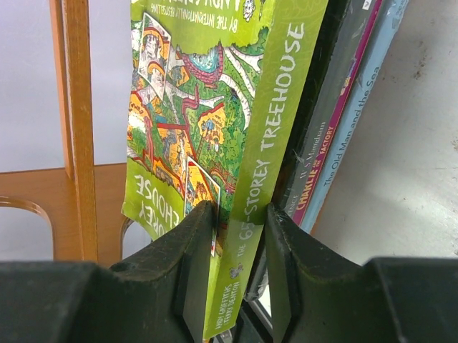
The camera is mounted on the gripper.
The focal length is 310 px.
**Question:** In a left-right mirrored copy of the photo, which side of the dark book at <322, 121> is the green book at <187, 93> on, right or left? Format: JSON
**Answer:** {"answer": "right"}

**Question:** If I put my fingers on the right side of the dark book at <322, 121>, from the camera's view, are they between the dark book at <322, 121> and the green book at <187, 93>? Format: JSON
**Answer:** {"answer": "no"}

